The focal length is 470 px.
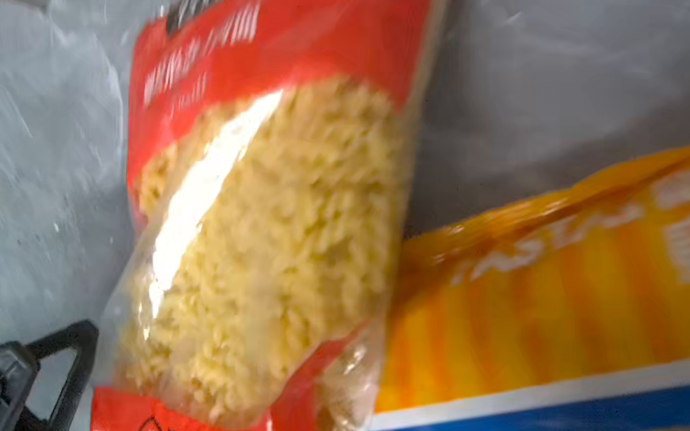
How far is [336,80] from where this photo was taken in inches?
5.68

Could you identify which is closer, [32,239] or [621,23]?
[621,23]

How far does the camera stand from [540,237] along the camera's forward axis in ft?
0.44

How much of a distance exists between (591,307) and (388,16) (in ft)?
0.31

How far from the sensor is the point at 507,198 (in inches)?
6.74

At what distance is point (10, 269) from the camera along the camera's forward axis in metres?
0.36

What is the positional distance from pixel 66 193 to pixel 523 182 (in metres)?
0.30

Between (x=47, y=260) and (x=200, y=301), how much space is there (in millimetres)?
252

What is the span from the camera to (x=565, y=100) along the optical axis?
0.17m

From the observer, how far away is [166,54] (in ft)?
0.62

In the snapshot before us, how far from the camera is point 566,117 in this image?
0.16 m

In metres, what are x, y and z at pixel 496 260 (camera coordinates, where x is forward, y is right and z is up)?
(0.137, 0.042, -0.013)

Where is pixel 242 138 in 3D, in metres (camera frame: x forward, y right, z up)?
(0.154, -0.034, 0.023)

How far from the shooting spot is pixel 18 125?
35.8cm

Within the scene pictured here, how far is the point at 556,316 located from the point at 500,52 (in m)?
0.09

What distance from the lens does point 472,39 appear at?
0.18 m

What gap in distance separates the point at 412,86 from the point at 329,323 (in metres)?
0.07

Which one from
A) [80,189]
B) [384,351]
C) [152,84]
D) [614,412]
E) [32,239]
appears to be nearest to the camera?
[614,412]

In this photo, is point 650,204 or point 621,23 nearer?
point 650,204

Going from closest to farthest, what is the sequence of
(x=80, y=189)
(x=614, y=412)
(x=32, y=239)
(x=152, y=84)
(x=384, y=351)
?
(x=614, y=412)
(x=384, y=351)
(x=152, y=84)
(x=80, y=189)
(x=32, y=239)

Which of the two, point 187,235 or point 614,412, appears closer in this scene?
point 614,412

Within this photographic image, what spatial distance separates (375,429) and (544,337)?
56 millimetres

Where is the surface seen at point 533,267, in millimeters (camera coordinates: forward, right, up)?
(128, 49, -14)
